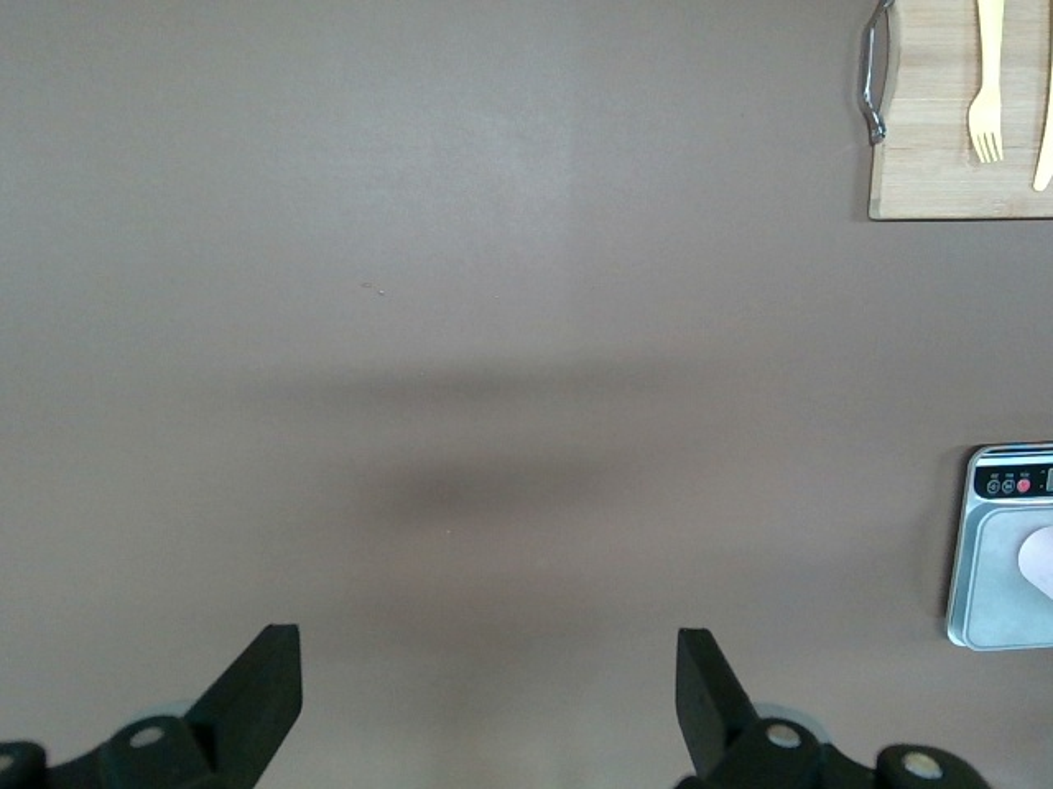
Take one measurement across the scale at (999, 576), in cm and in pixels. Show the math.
Physical size ~ 19.7 cm
Edge pixels: (999, 446), (999, 650)
Size in the image = 650 - 446 = 204 px
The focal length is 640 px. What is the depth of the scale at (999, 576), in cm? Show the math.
Depth = focal length * physical size / size in the image = 640 * 19.7 / 204 = 61.8 cm
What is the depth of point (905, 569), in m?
0.610
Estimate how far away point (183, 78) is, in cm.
47.4
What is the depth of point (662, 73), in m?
0.497
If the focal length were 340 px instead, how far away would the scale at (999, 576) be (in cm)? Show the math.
Depth = focal length * physical size / size in the image = 340 * 19.7 / 204 = 32.8 cm
